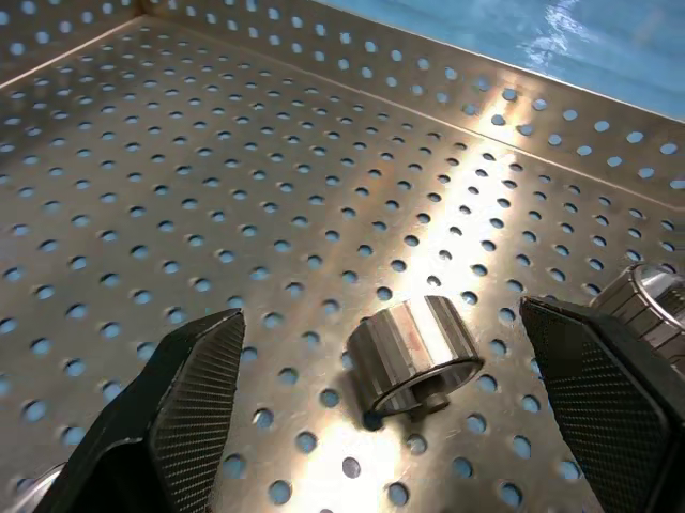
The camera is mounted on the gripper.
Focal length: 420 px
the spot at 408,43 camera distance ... 0.229 meters
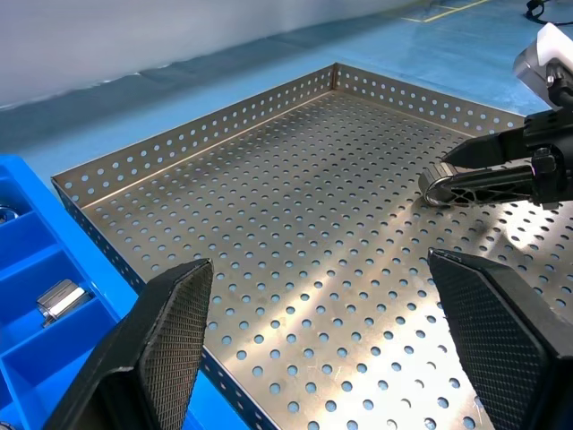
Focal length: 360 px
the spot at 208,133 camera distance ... 0.399 meters
